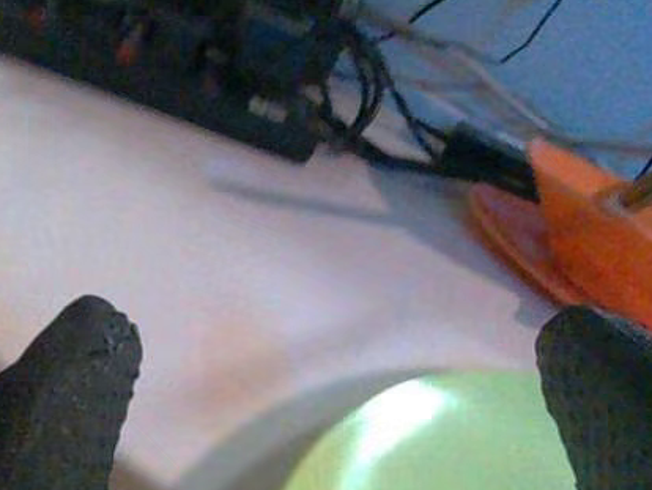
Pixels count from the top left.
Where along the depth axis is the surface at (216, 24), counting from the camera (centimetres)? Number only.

40.2

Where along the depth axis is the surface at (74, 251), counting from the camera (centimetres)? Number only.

23.7

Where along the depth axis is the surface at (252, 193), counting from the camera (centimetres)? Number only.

34.0

